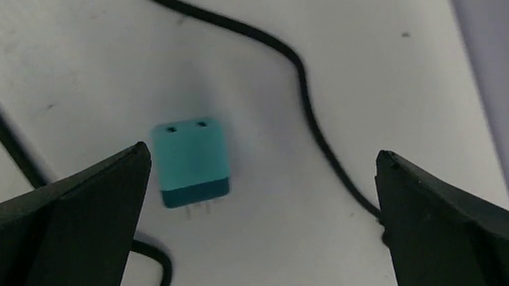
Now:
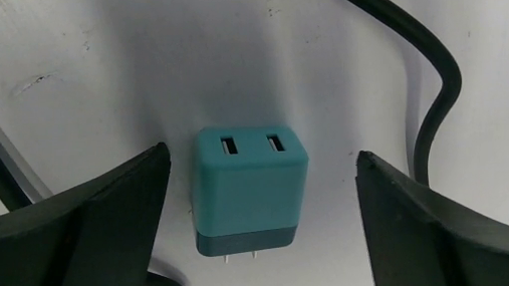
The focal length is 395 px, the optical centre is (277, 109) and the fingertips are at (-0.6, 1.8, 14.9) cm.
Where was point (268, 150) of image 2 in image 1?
[194, 127]
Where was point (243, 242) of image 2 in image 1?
[193, 193]
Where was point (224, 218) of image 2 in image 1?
[175, 176]
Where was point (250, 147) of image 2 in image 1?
[183, 127]
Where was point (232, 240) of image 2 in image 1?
[185, 192]
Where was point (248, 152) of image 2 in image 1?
[182, 129]
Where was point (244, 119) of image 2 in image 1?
[182, 116]
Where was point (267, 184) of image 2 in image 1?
[197, 146]
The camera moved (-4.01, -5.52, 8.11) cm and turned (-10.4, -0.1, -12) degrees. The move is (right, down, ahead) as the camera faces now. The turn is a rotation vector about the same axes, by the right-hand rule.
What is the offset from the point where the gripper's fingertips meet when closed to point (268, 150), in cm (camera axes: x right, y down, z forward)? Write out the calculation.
Match in image 1: (194, 127)
Lens distortion: small
Corrected for the turn = (194, 127) rotated by (10.4, 0.1, 12) degrees = (199, 38)
Disparity in y = 38 - 150 = -112 px
Pixels from centre = 38 - 109 = -71 px
Depth = (focal length * move down - pixels from centre * move ahead) / disparity = (395 * (-5.52) - (-71) * 8.11) / (-112) = (-2180.4 - (-575.81)) / (-112) = -1604.59 / (-112) = 14.3 cm
Right of the camera = (x - centre x) * depth / focal length = (268 - 277) * 14.3 / 395 = -0.3 cm
Down from the camera = (y - centre y) * depth / focal length = (150 - 109) * 14.3 / 395 = 1.5 cm
From the fingertips = (right, down, depth) - fingertips = (-0.3, 1.5, 14.3) - (-0.6, 1.8, 14.9) = (0.3, -0.3, -0.6) cm
Between the fingers? yes
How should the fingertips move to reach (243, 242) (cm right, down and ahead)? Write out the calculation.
Match in image 1: (193, 193)
Lens distortion: small
Corrected for the turn = (193, 193) rotated by (10.4, 0.1, 12) degrees = (187, 102)
Disparity in y = 102 - 242 = -140 px
Pixels from centre = 102 - 109 = -7 px
Depth = (focal length * move down - pixels from centre * move ahead) / disparity = (395 * (-5.52) - (-7) * 8.11) / (-140) = (-2180.4 - (-56.77)) / (-140) = -2123.63 / (-140) = 15.2 cm
Right of the camera = (x - centre x) * depth / focal length = (243 - 277) * 15.2 / 395 = -1.3 cm
Down from the camera = (y - centre y) * depth / focal length = (242 - 109) * 15.2 / 395 = 5.1 cm
From the fingertips = (right, down, depth) - fingertips = (-1.3, 5.1, 15.2) - (-0.6, 1.8, 14.9) = (-0.7, 3.3, 0.3) cm
Between the fingers? no
